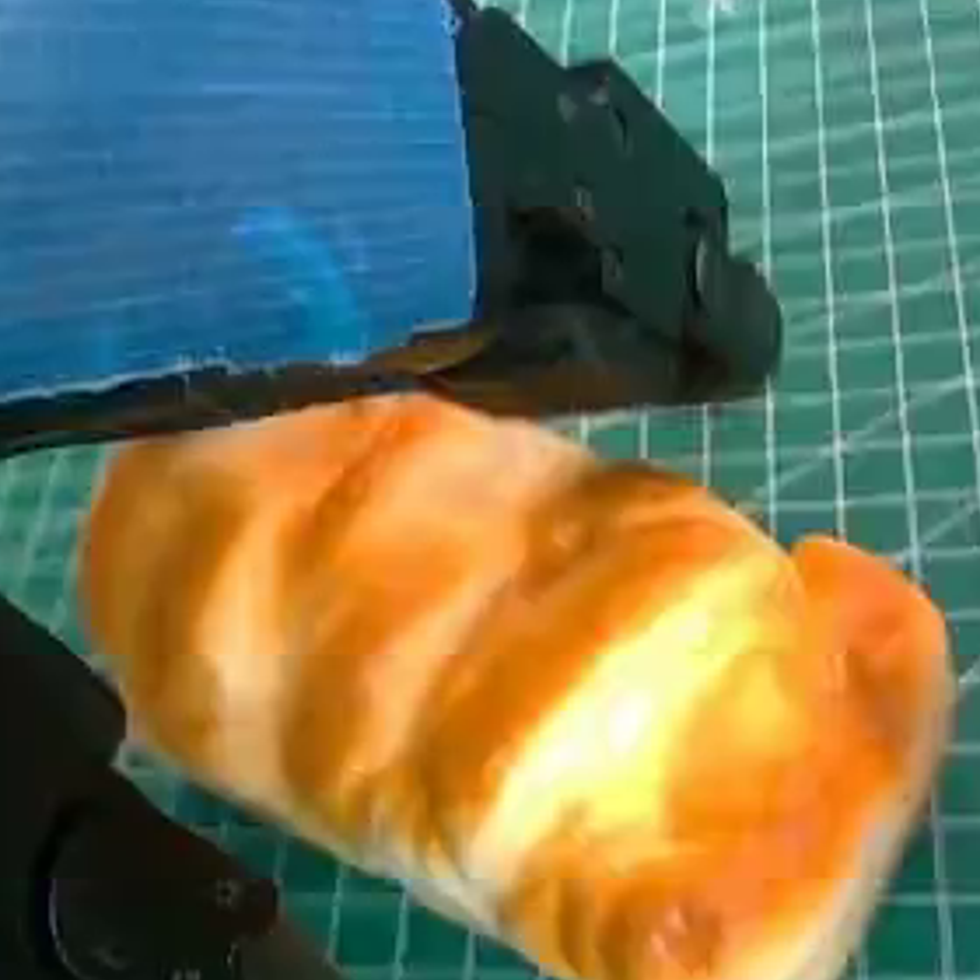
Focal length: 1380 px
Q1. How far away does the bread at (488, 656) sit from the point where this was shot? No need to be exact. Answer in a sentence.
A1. The camera is separated from the bread at (488, 656) by 14 centimetres.

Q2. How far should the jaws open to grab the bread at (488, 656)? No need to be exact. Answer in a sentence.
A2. The width of the bread at (488, 656) is 5 centimetres.

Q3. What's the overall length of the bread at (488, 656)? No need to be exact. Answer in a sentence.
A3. The estimate for the length of the bread at (488, 656) is 10 centimetres.

